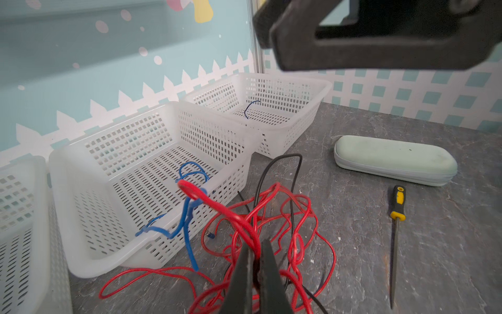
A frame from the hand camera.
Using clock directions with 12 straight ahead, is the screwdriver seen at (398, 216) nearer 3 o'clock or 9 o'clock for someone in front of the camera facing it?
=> 9 o'clock
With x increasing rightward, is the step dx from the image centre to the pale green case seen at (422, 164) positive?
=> yes
